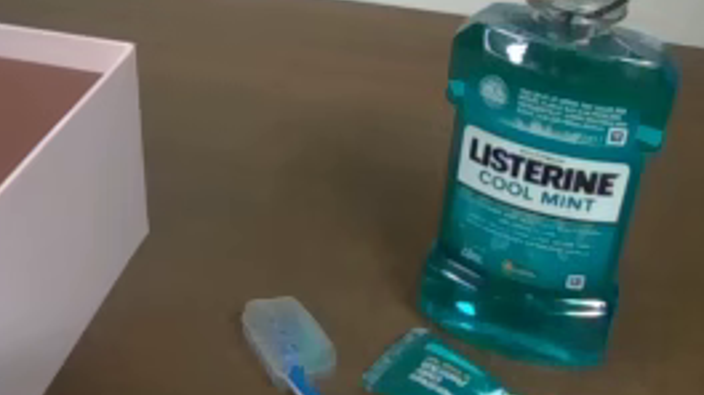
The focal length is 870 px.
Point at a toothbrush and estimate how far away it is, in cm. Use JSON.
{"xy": [281, 329], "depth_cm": 32.8}
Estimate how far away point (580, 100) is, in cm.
27.8
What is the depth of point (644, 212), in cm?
43.8
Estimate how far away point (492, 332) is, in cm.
33.5
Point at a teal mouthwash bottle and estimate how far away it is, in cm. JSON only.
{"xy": [561, 76], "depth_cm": 27.7}
